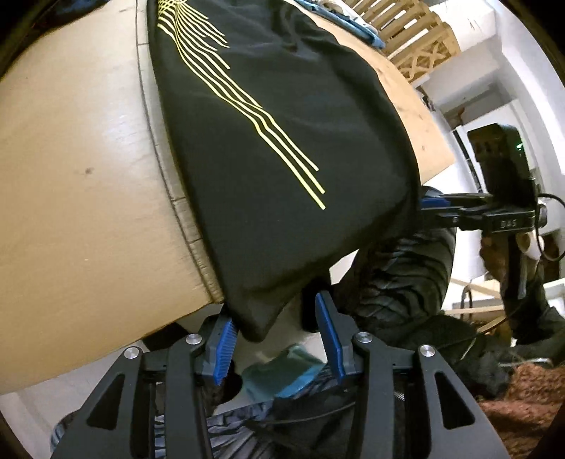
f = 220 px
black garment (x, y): (x=283, y=148)
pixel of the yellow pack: not found
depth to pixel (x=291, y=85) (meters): 0.136
